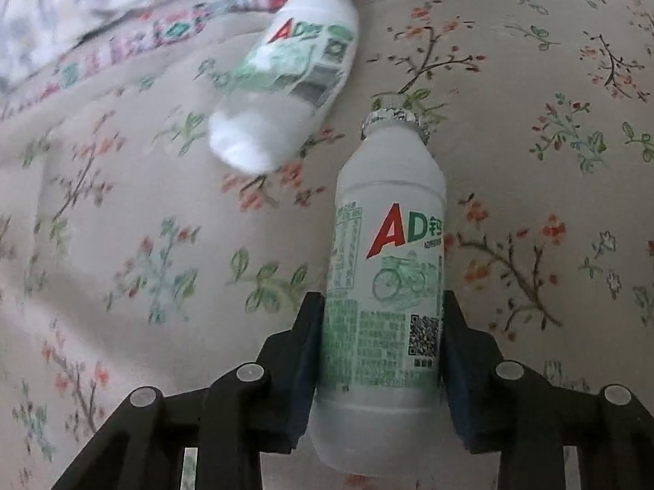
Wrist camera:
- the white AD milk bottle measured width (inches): 1.3
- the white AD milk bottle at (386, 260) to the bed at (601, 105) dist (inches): 6.2
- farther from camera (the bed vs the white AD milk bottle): bed
